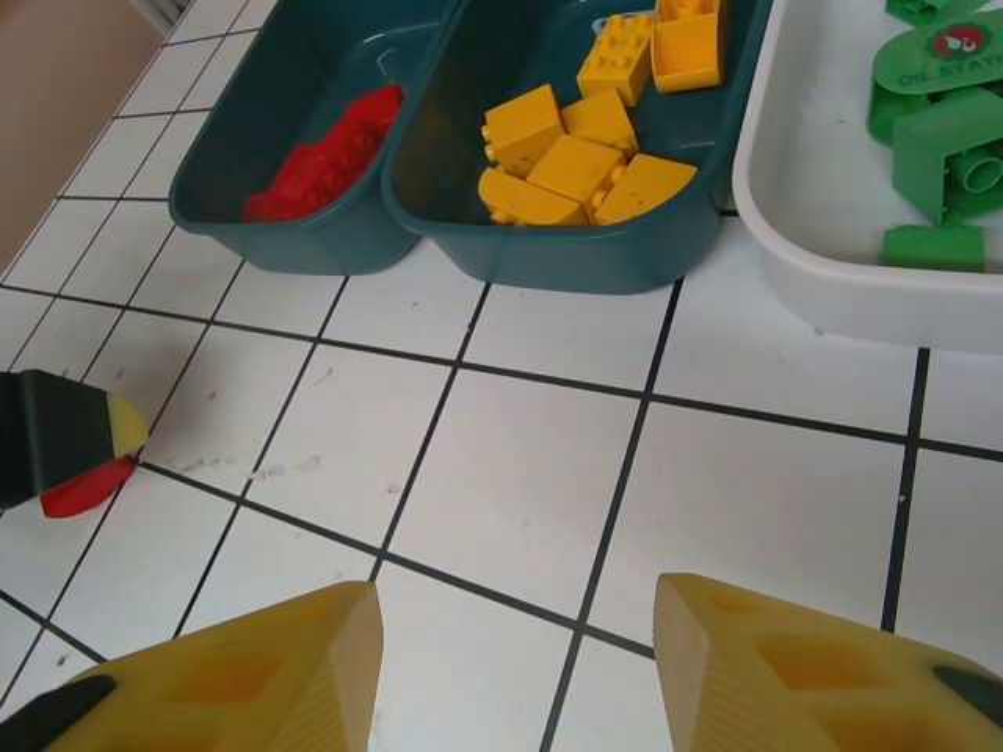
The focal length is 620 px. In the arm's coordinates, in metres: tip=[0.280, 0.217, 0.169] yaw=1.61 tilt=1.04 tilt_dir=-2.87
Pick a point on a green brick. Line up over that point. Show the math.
Green brick: at (945, 249)
Going straight down, the gripper lands at: (679, 687)
Gap right in the picture ≈ 0.124 m
Gap up in the picture ≈ 0.140 m
Picture right, in the arm's axes = (cos(yaw), sin(yaw)) = (cos(1.61), sin(1.61)) = (-0.039, 0.999)
Picture up, in the arm's axes = (-sin(yaw), cos(yaw)) = (-0.999, -0.039)
Move = gap right × picture right + gap up × picture up = 0.124 × (-0.039, 0.999) + 0.140 × (-0.999, -0.039) = (-0.145, 0.118) m
Target = tip + move = (0.280, 0.217) + (-0.145, 0.118) = (0.135, 0.335) m
Distance to move = √((-0.145)² + 0.118²) = 0.187 m
Lined up already (within 0.02 m)? 0.187 ≥ 0.02, so no
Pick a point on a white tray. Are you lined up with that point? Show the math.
White tray: at (817, 199)
Going straight down, the gripper lands at: (679, 687)
Gap right in the picture ≈ 0.092 m
Gap up in the picture ≈ 0.190 m
Picture right, in the arm's axes = (cos(yaw), sin(yaw)) = (cos(1.61), sin(1.61)) = (-0.039, 0.999)
Picture up, in the arm's axes = (-sin(yaw), cos(yaw)) = (-0.999, -0.039)
Move = gap right × picture right + gap up × picture up = 0.092 × (-0.039, 0.999) + 0.190 × (-0.999, -0.039) = (-0.193, 0.084) m
Target = tip + move = (0.280, 0.217) + (-0.193, 0.084) = (0.087, 0.301) m
Distance to move = √((-0.193)² + 0.084²) = 0.210 m
Lined up (within 0.02 m)? 0.210 ≥ 0.02, so no
